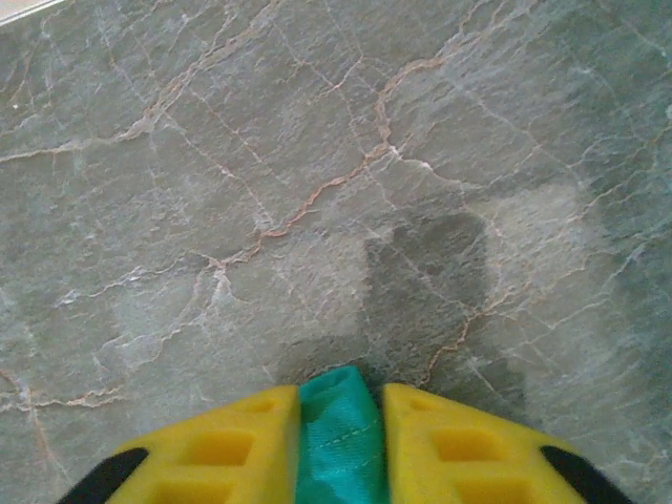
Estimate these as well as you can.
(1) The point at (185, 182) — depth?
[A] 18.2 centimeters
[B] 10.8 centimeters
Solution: [B]
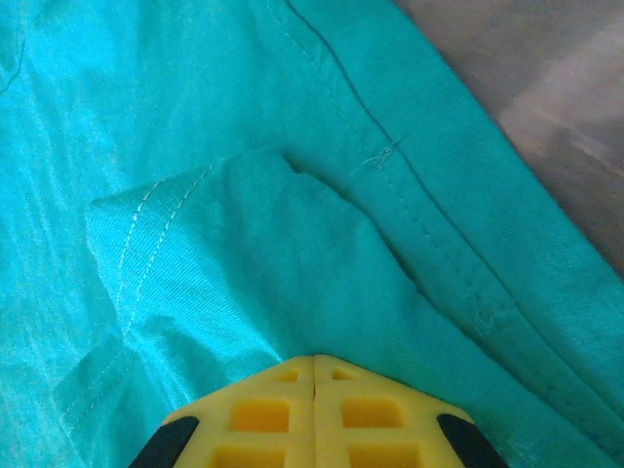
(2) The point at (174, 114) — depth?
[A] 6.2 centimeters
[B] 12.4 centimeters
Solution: [B]
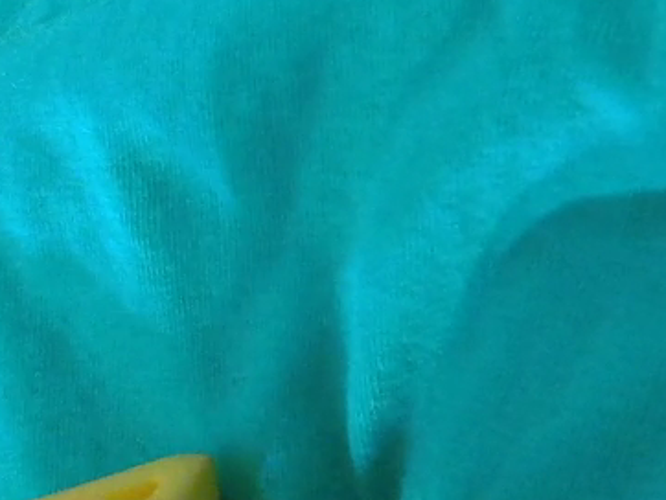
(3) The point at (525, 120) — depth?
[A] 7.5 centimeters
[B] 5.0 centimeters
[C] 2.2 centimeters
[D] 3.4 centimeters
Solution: [A]
